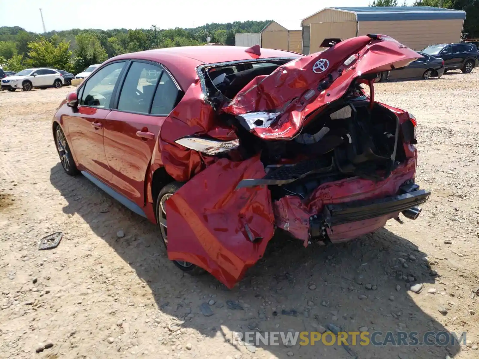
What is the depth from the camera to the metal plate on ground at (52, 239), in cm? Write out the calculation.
Edges: (38, 246), (62, 237)
Actual span across the view: about 26.3 cm
Span in pixels = sqrt((62 - 38)^2 + (246 - 237)^2) = 26 px
Focal length: about 370 px
Depth = focal length * actual span / span in pixels = 370 * 26.3 / 26 = 374.3 cm
